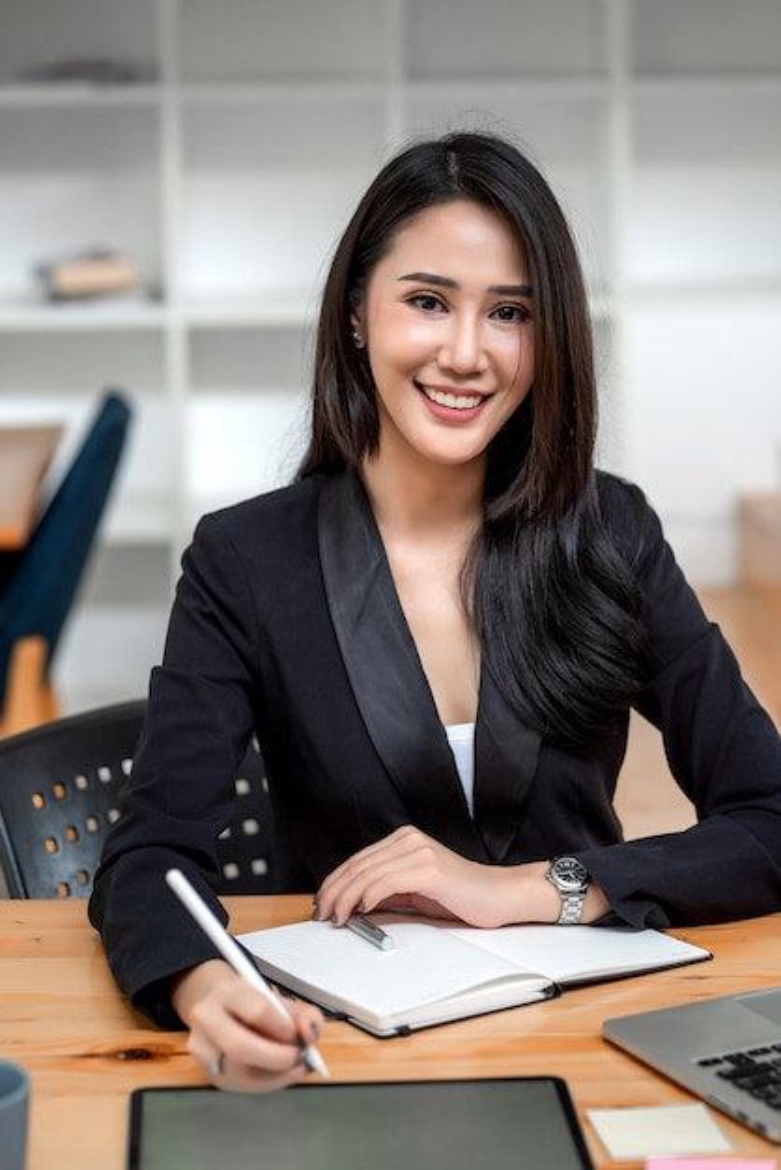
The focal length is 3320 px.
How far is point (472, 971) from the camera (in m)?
2.211
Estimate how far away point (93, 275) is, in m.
6.355
